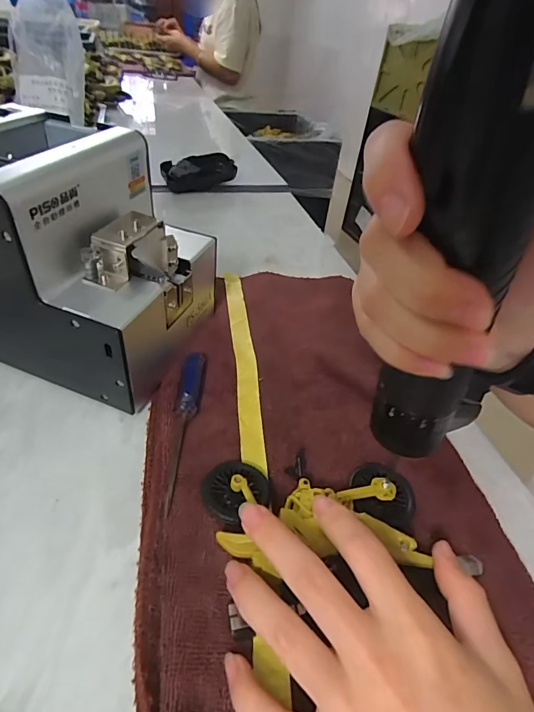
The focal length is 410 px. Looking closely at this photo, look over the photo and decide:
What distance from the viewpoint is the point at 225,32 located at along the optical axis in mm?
1344

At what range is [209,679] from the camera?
0.576ft

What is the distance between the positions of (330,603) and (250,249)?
371 mm

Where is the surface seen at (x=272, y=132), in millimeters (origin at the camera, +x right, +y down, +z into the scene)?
(20, -842, 1487)

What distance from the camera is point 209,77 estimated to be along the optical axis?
1.383 m

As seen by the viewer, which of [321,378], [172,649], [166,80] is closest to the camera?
[172,649]

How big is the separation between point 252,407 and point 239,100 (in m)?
1.529

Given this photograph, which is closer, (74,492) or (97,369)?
(74,492)

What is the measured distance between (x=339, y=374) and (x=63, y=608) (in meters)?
0.224

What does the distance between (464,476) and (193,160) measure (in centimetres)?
52.1

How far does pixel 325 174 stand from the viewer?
1.317 m

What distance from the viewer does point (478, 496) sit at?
252mm

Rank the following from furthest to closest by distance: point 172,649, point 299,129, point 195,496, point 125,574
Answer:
point 299,129
point 195,496
point 125,574
point 172,649

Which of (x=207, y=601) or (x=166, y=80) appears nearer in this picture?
(x=207, y=601)

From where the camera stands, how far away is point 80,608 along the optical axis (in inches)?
7.76

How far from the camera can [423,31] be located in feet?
5.284

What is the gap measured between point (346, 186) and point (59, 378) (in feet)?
9.097

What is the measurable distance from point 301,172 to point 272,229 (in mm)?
880

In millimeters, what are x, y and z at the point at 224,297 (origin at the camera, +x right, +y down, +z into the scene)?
(-39, -55, 371)

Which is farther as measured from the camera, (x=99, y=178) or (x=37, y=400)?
(x=37, y=400)

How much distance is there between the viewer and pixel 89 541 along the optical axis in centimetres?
22.0

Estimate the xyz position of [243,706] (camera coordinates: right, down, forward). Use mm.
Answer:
(-9, 133, 162)

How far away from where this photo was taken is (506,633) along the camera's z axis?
203 mm
